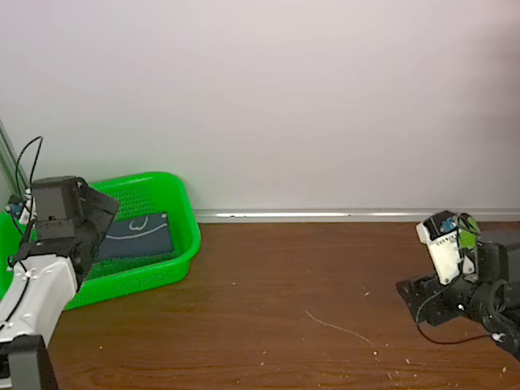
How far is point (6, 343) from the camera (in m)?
0.54
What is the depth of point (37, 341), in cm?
52.9
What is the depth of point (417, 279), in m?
0.78
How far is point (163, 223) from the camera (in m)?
1.16
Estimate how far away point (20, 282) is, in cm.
64.1
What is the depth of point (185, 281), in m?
1.12
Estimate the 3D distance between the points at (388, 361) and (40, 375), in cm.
64.5
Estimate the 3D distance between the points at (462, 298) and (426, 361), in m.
0.30
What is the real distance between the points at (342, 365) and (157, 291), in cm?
37.9
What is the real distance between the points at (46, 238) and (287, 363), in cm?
45.6
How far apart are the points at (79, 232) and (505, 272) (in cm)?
56.7
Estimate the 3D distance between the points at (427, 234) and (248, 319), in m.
0.43
